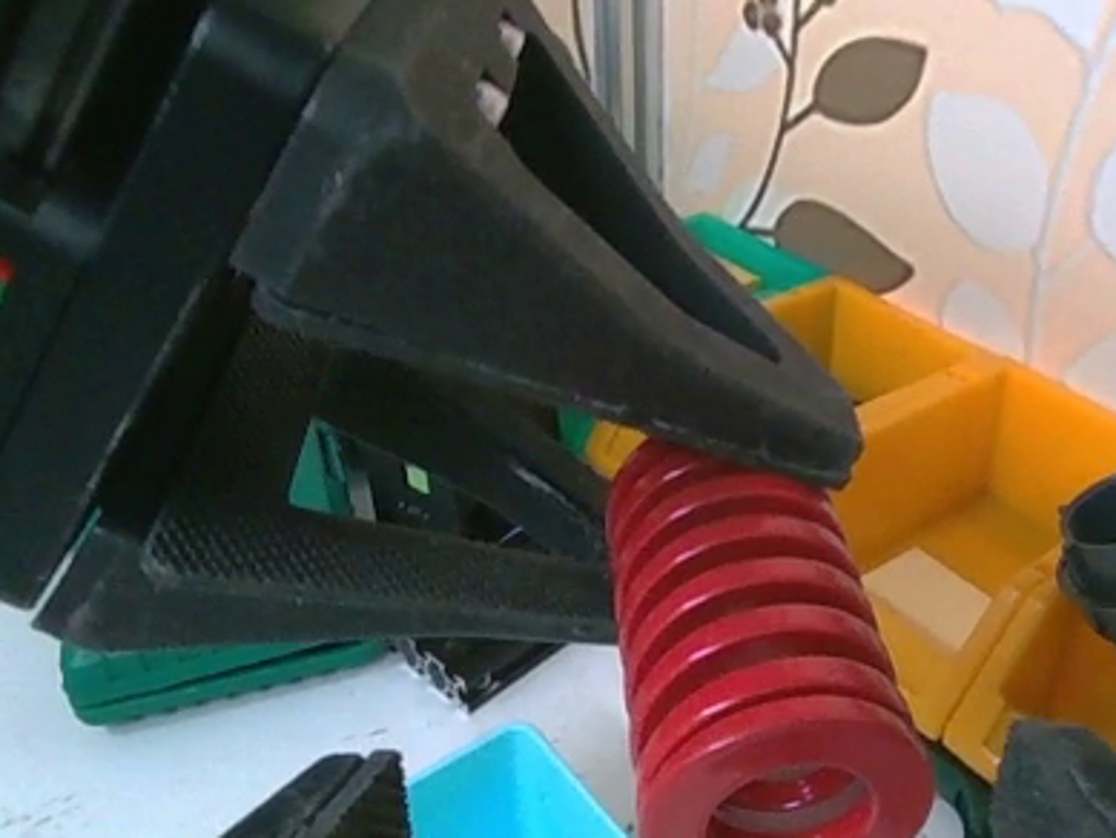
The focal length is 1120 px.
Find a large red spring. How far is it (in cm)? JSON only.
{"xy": [781, 764], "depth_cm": 10.0}
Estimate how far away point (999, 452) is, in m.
0.568
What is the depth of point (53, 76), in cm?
8.5
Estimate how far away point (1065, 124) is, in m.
0.498
